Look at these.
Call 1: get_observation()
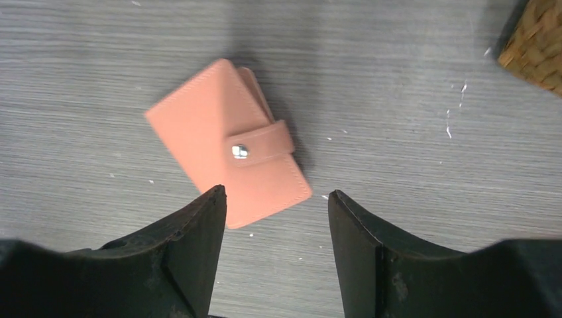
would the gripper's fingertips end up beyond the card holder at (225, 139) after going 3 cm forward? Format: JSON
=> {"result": false}
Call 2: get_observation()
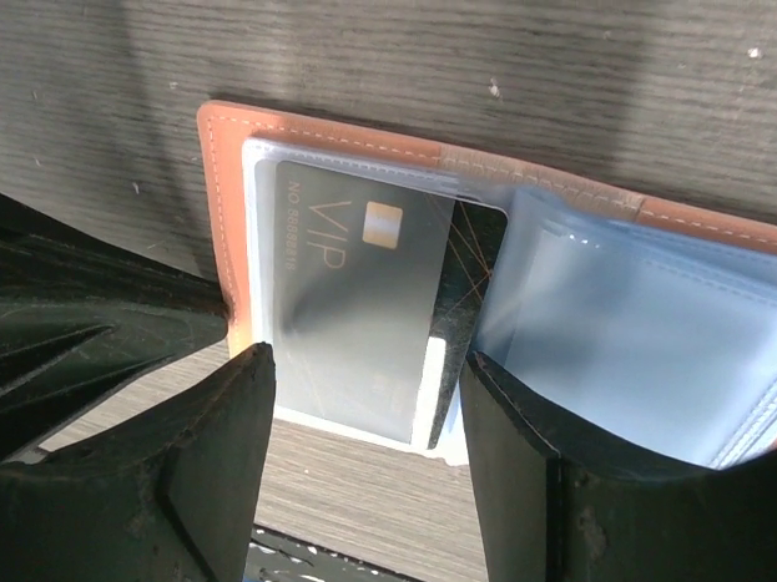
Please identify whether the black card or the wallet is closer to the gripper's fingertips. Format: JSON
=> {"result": "black card"}
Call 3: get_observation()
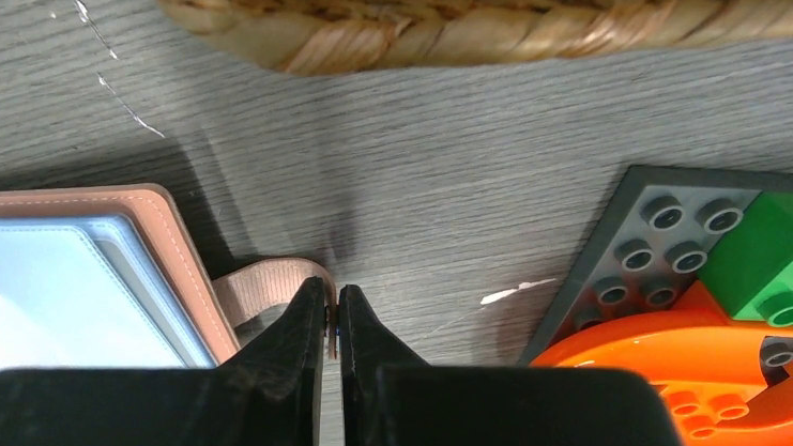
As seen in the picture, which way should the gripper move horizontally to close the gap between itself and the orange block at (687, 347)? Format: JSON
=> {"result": "right"}
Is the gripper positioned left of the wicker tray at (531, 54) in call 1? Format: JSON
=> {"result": true}
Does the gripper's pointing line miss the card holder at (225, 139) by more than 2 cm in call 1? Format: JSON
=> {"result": true}
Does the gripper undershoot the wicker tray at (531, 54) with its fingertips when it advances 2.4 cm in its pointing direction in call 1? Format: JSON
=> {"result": true}
